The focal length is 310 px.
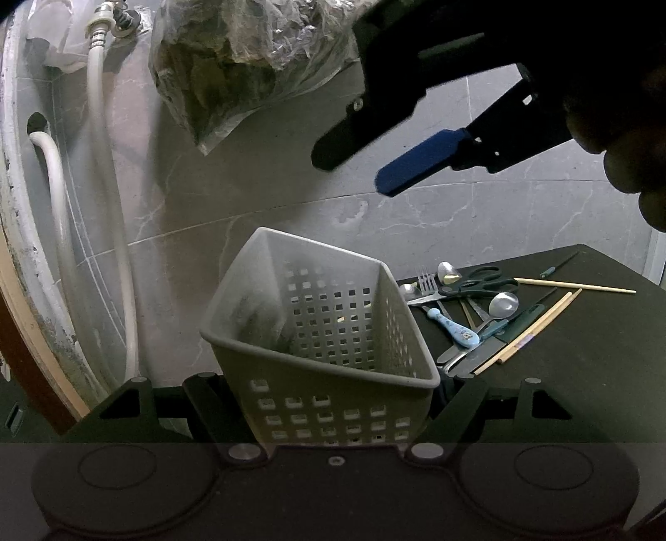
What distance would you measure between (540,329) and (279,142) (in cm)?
40.7

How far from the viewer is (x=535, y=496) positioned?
0.038 meters

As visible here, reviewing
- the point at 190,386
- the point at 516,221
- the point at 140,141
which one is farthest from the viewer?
the point at 516,221

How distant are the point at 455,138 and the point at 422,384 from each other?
114 mm

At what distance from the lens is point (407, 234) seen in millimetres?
459

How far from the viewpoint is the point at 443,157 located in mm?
138

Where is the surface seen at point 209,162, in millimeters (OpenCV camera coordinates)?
(-168, -161, 364)

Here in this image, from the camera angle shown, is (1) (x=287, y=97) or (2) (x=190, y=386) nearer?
(2) (x=190, y=386)

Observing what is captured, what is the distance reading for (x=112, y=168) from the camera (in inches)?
10.78

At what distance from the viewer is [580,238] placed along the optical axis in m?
0.531

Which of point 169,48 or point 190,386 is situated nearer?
point 190,386

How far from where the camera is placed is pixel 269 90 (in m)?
0.238

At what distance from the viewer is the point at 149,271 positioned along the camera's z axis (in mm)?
409

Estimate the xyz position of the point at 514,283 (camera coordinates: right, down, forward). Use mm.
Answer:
(271, -3, 423)

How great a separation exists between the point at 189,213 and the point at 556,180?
2.081ft

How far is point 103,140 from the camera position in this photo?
245mm

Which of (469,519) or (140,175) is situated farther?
(140,175)

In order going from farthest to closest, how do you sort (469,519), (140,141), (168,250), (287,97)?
1. (168,250)
2. (140,141)
3. (287,97)
4. (469,519)

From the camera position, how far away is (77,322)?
8.29 inches

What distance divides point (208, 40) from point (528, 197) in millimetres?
536

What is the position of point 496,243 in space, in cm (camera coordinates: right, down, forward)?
(28.1, -7.3, 49.5)

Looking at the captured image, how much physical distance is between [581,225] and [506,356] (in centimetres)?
46.5

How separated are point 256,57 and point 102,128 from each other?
19.3cm
